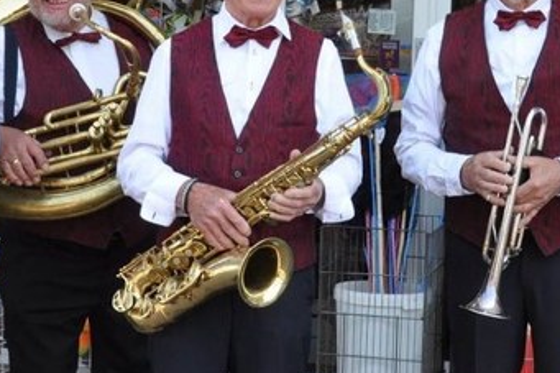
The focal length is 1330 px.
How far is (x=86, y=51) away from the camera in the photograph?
397 cm

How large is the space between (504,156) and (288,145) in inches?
21.1

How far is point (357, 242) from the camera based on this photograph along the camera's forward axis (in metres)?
5.85

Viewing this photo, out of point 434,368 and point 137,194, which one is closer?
point 137,194

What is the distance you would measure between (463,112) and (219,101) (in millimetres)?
673

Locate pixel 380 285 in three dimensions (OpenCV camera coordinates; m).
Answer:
(0.43, 0.42, 5.70)

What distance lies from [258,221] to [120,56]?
101 centimetres

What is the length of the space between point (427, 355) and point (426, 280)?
0.33 meters

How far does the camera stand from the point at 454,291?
3571 millimetres

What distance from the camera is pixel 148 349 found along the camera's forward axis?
3.68 meters

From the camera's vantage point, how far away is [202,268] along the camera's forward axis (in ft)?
10.7

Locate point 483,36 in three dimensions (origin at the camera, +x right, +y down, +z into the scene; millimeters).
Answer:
(540, -397, 3522)

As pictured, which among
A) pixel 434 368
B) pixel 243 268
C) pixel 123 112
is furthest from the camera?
pixel 434 368

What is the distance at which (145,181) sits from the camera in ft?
10.8

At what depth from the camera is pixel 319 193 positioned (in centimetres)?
322

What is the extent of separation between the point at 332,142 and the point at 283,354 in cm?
53

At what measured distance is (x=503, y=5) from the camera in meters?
3.54

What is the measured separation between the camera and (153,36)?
4062mm

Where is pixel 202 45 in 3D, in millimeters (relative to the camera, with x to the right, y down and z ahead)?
(-193, -354, 3349)

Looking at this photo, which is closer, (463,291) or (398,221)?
(463,291)

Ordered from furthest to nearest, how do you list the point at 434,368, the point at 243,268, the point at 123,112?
1. the point at 434,368
2. the point at 123,112
3. the point at 243,268

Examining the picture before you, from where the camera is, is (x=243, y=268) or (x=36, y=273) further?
(x=36, y=273)

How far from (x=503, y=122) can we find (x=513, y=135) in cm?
8
